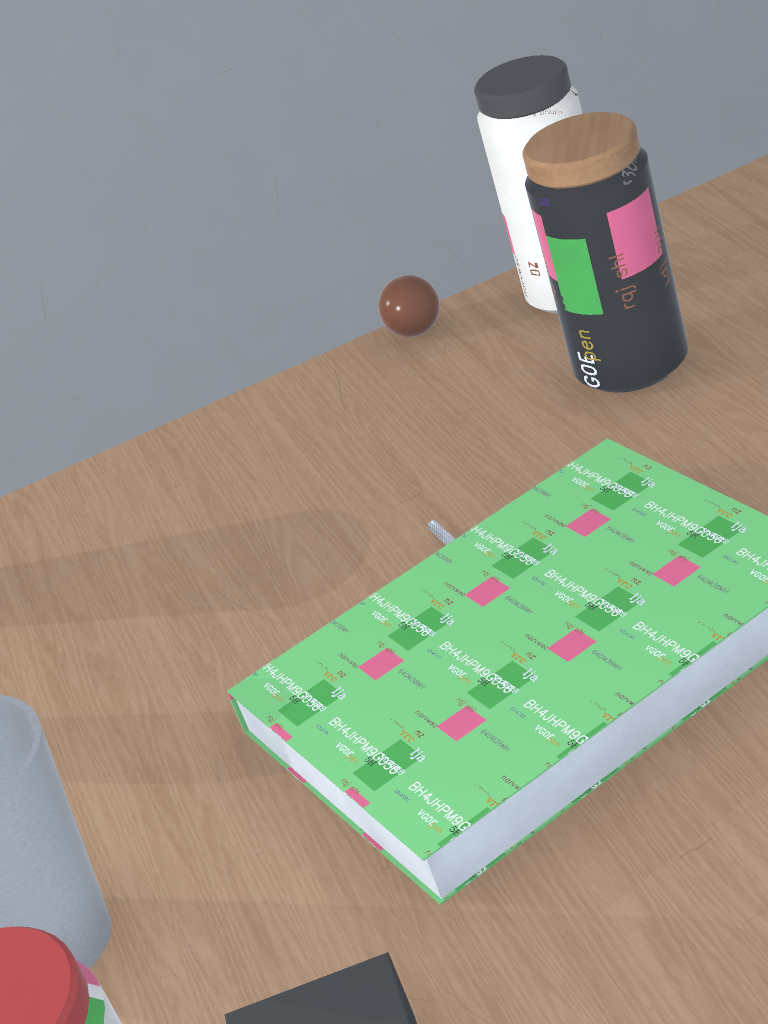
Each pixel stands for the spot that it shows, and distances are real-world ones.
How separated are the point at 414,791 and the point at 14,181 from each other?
28.68 inches

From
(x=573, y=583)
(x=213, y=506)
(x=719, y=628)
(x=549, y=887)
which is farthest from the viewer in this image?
(x=213, y=506)

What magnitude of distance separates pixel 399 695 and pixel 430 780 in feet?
0.20

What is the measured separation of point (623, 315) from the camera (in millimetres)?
1015

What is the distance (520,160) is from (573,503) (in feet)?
0.83

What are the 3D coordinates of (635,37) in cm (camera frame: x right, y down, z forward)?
(20.4, -38.5, 147.7)

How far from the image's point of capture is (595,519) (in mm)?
912

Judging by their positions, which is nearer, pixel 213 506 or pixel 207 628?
pixel 207 628

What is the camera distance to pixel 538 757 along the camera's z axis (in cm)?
78.5

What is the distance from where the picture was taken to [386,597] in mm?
908

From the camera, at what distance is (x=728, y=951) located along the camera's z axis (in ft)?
2.33

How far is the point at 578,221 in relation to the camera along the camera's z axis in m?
0.98

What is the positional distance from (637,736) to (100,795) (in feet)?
0.88

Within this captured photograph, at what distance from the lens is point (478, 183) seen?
1487 millimetres

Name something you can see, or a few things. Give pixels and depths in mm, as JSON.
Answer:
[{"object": "book", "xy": [520, 663], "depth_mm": 839}]

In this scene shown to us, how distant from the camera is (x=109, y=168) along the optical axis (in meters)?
1.37

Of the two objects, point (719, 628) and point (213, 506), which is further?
point (213, 506)

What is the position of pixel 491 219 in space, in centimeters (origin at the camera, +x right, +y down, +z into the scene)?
(8.9, -24.2, 150.7)
